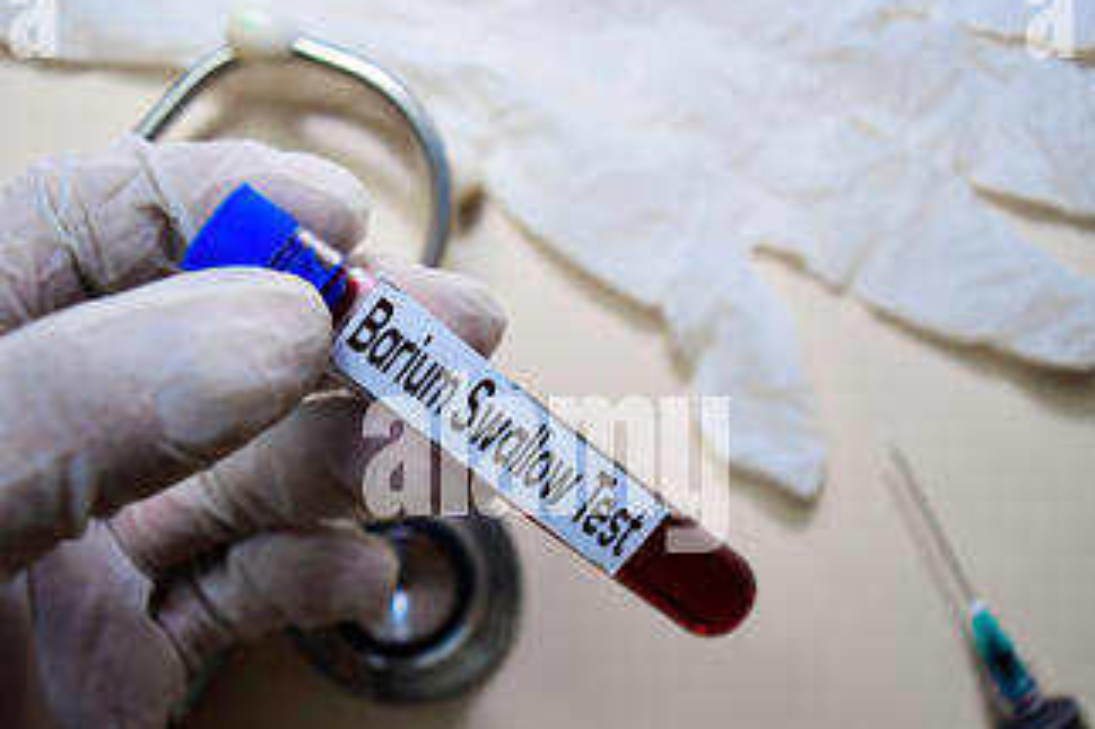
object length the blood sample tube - 0.075 metres.
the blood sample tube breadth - 0.010 metres.
